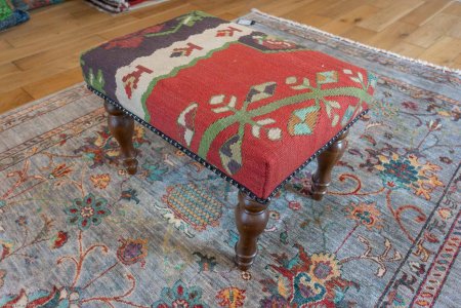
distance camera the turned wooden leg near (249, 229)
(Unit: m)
1.24
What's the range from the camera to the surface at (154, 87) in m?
1.28
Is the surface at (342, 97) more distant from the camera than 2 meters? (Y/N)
N.
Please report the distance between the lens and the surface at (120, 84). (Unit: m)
1.35
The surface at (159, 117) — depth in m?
1.28
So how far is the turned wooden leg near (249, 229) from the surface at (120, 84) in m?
0.47
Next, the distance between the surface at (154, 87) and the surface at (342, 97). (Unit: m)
0.44
